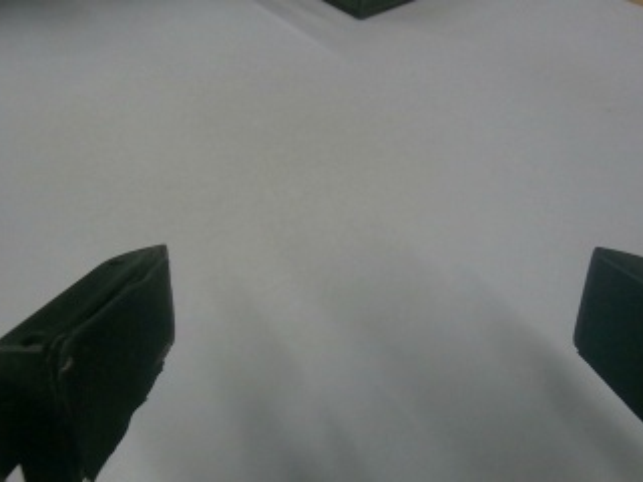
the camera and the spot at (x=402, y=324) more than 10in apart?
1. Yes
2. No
2
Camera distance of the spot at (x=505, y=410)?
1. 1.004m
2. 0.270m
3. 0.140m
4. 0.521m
3
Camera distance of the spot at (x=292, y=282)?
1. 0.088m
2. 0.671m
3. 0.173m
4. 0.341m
3
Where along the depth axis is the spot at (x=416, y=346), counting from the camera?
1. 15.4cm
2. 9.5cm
1
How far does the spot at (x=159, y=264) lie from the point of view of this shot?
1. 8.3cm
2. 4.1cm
1
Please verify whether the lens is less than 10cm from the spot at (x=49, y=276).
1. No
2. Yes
1
